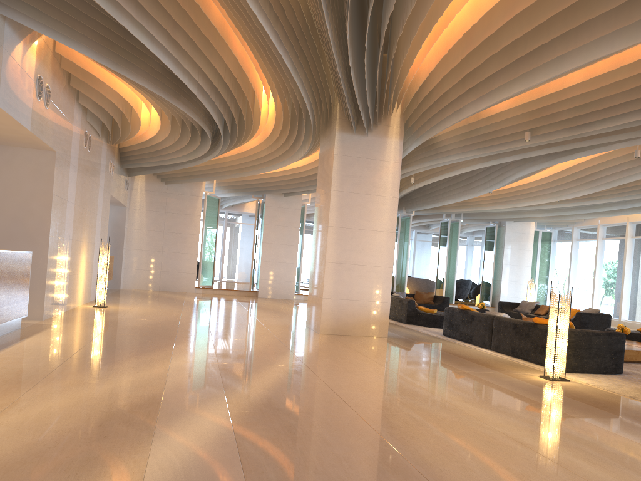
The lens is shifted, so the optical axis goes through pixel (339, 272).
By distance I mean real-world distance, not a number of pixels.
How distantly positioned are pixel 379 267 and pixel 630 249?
1245cm

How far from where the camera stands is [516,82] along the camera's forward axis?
690cm

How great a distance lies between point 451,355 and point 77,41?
6.45 metres

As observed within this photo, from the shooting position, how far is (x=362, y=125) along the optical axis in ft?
31.9

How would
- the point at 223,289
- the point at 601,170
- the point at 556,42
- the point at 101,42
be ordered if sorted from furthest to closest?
the point at 223,289 → the point at 601,170 → the point at 101,42 → the point at 556,42

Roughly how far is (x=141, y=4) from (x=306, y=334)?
17.9 feet

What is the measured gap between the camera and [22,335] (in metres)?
6.96

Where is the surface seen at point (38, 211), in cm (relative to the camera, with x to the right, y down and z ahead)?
(-460, -93, 848)

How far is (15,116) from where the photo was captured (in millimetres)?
6582

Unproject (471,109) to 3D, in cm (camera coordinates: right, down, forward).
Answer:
(188, -233, 795)

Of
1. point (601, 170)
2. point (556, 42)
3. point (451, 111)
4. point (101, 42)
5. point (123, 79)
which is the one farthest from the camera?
point (601, 170)

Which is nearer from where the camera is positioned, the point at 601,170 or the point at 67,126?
the point at 67,126

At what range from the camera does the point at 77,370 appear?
5.17 meters

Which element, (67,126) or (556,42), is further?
(67,126)

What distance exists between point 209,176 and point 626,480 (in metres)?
14.8

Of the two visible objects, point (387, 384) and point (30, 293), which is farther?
point (30, 293)

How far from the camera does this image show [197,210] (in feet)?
61.0

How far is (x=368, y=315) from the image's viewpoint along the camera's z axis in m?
9.82

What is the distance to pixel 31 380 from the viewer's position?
15.2ft

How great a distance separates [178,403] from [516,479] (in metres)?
2.51

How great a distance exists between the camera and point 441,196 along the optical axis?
17439 millimetres

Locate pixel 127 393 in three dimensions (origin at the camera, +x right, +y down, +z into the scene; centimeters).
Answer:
(-171, 97, 446)

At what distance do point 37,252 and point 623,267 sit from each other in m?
17.3
